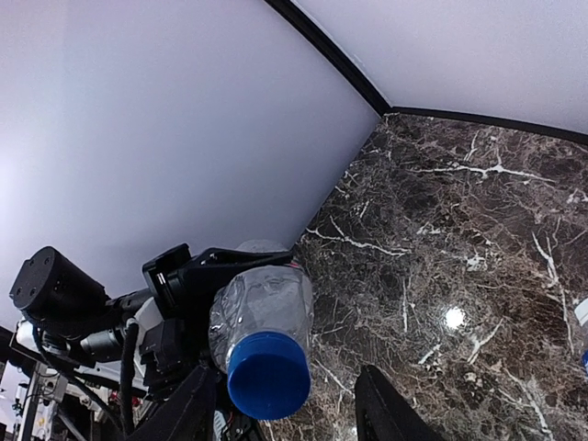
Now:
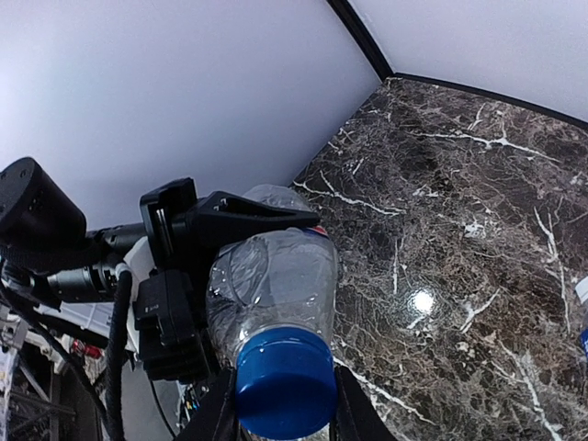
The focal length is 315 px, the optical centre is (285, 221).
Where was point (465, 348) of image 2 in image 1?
[473, 378]
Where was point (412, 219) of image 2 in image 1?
[417, 258]
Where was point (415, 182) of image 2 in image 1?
[418, 220]
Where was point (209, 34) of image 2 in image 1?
[208, 99]
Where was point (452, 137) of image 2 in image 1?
[450, 170]
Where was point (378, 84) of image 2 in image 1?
[377, 121]
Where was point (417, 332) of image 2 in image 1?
[428, 366]
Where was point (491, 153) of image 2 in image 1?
[488, 182]
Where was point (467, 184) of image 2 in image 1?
[466, 217]
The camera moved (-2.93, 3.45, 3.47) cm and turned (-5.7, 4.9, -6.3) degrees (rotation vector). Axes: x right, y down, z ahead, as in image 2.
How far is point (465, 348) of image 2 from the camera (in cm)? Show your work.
Match in image 1: (473, 378)
Lens distortion: too large to triangulate
Estimated depth ≈ 31.1 cm
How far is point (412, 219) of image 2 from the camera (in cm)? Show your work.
Match in image 1: (417, 258)
Lens distortion: too large to triangulate
Estimated depth ≈ 45.5 cm
